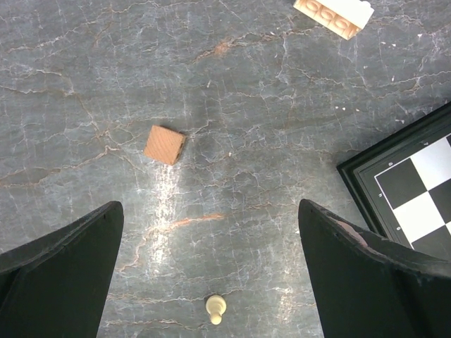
**Question:** After going 100 millimeters forward, am I still short of the chequered board seen at (444, 186)? Yes or no?
**Answer:** No.

**Question:** Which way is the chequered board seen at (444, 186) from the fingertips, left or right, and how far?
**Answer:** Right by 210 millimeters.

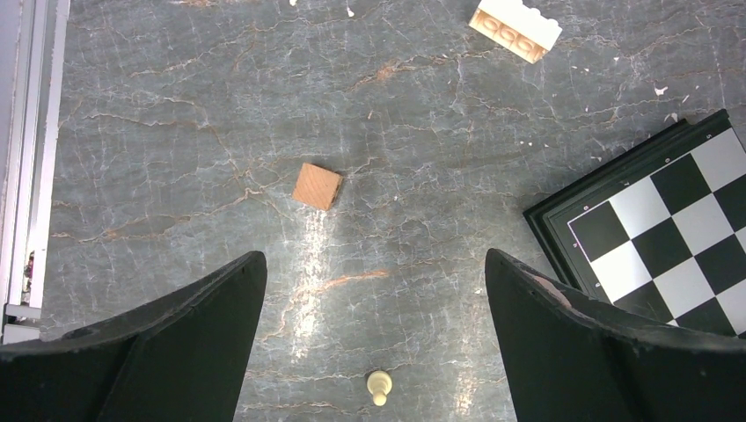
**Question:** After going 40 millimeters forward, am I still short of the chequered board seen at (661, 236)? Yes or no?
**Answer:** Yes.

**Question:** Which way is the chequered board seen at (661, 236) from the fingertips, left or right, and how far?
**Answer:** Right by 218 millimeters.

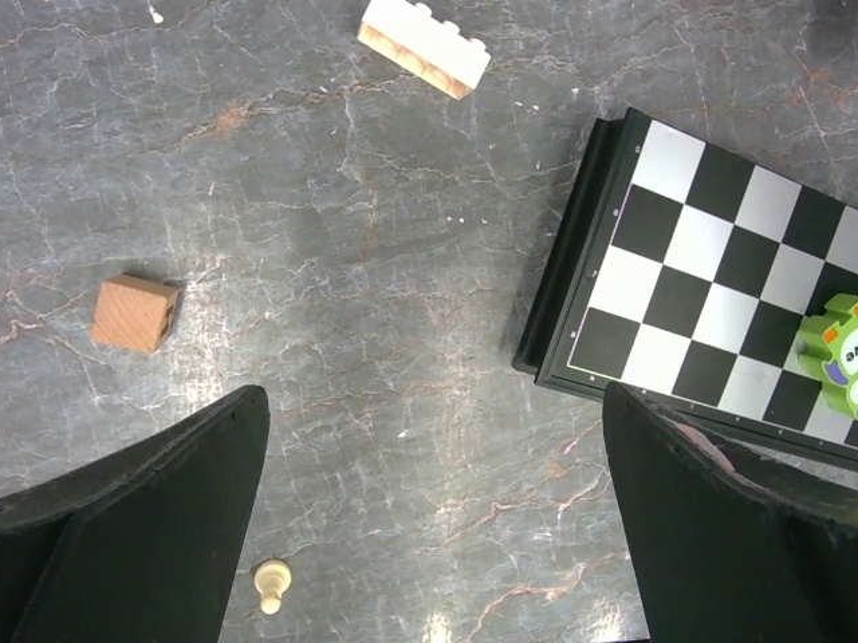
**Question:** After going 80 millimeters forward, am I still short of the chequered board seen at (733, 247)? Yes or no?
**Answer:** Yes.

**Question:** Which way is the chequered board seen at (733, 247) from the fingertips, left or right, and how far?
**Answer:** Right by 174 millimeters.

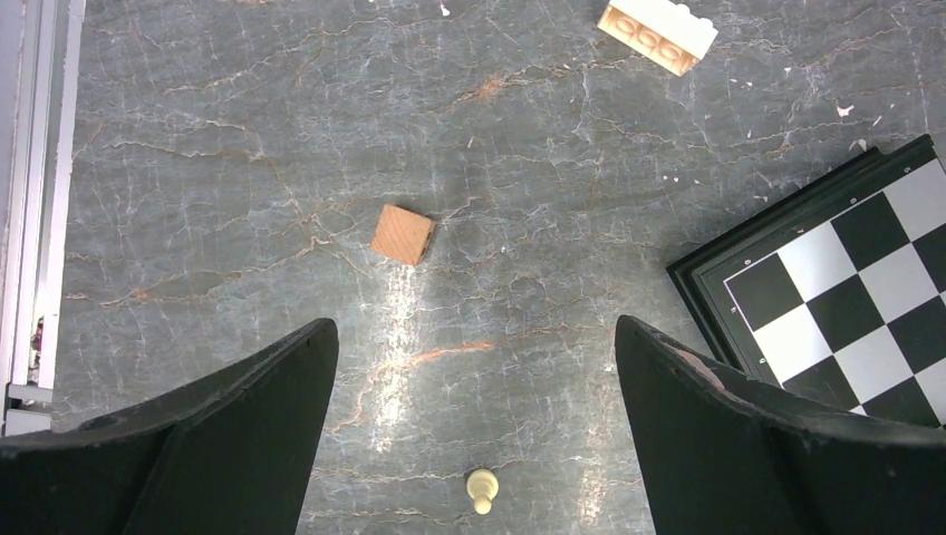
**Question:** After going 120 millimeters forward, am I still short of the chequered board seen at (839, 298)? Yes or no?
**Answer:** No.

**Question:** Which way is the chequered board seen at (839, 298) from the fingertips, left or right, and how far?
**Answer:** Right by 215 millimeters.

